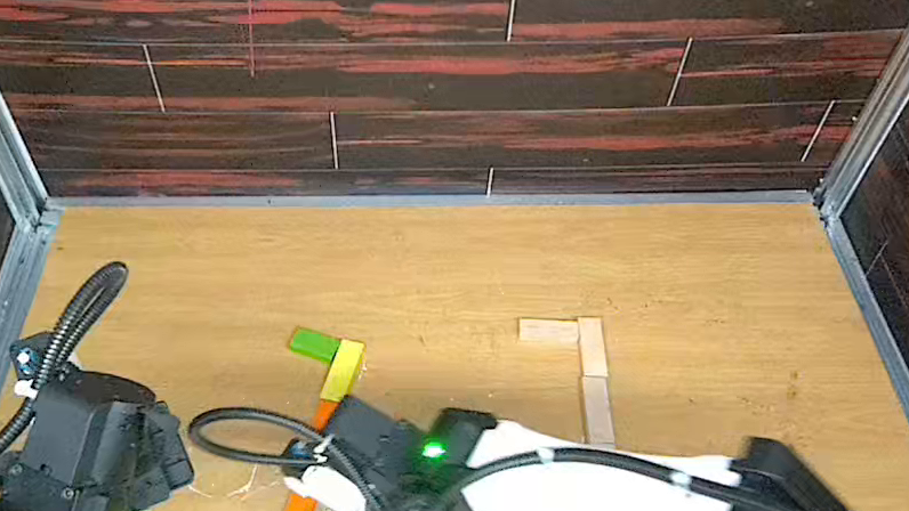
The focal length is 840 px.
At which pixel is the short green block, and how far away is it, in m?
(308, 342), 1.068 m
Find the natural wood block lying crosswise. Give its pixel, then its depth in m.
(531, 331), 1.063 m
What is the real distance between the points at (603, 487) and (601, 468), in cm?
1.4
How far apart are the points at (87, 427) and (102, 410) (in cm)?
1.3
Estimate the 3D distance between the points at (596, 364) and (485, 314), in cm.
15.6
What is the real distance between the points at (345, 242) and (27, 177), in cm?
46.5
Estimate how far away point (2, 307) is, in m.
1.16
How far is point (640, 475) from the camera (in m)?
0.53
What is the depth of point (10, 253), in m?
1.22
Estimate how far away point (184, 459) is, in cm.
63.8
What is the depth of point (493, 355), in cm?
104.4
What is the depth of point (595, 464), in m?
0.55
